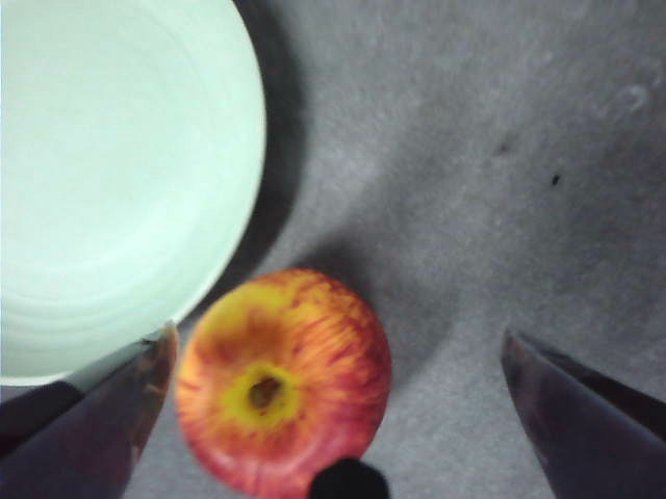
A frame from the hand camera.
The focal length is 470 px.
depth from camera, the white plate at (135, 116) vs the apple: farther
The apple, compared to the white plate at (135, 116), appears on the right side in the image.
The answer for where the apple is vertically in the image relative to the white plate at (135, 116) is down.
